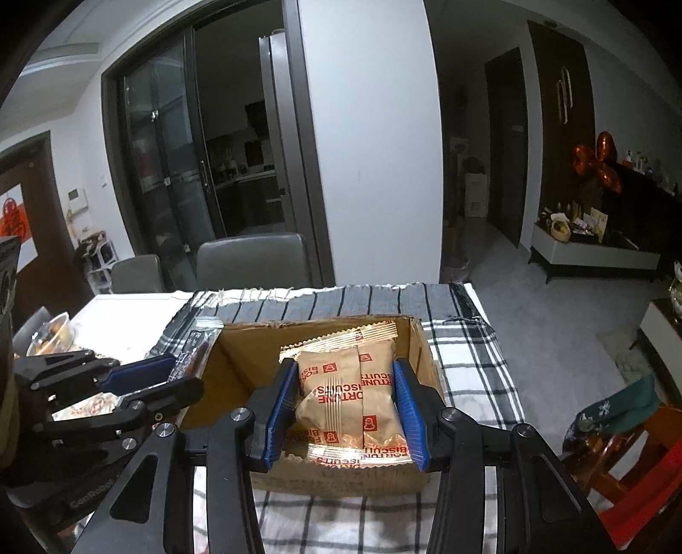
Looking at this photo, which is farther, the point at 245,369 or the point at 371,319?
the point at 245,369

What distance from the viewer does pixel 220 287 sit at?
2.284 feet

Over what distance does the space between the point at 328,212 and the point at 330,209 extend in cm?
2.0

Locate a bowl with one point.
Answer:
(50, 337)

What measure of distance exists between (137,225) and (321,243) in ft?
4.960

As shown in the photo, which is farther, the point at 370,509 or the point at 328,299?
the point at 328,299

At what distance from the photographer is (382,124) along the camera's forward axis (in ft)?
3.331

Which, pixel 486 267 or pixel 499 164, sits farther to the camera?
pixel 499 164

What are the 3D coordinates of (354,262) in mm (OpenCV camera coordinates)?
(53, -173, 1454)

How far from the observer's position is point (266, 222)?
3.371 metres

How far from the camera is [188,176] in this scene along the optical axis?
1.331 meters

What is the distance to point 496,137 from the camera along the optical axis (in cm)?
231.2

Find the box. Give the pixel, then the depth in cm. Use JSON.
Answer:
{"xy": [242, 358], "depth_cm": 30.4}

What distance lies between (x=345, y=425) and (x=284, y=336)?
0.645ft

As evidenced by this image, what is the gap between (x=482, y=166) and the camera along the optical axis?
2770 mm

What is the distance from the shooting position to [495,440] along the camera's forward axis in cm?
6.5

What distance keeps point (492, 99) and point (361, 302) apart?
324.1 centimetres

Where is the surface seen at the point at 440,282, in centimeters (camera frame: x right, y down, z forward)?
(60.5, -7.1, 159.6)

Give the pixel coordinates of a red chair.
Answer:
(631, 469)

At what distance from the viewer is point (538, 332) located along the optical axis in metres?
1.327
